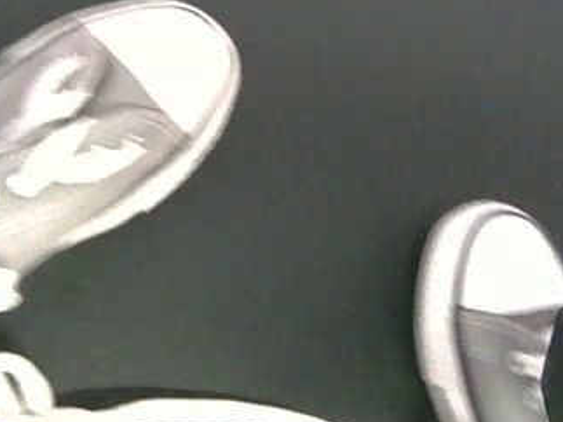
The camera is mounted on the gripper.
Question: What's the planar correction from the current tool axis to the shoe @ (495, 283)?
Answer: right: 4.8 in and down: 5.5 in

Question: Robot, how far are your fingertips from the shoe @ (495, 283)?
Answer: 10.4 in

